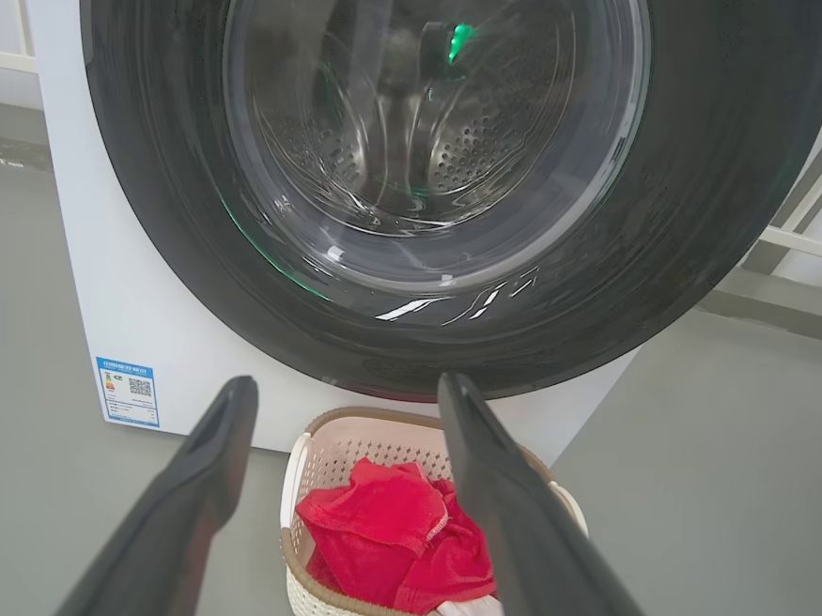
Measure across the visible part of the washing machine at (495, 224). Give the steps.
Actual size ≈ 54.2 cm
Edges: (65, 224), (765, 224)
Size in pixels = 765 - 65 = 700 px
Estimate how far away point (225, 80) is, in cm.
34.9
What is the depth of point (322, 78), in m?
0.379
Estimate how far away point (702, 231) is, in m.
0.325
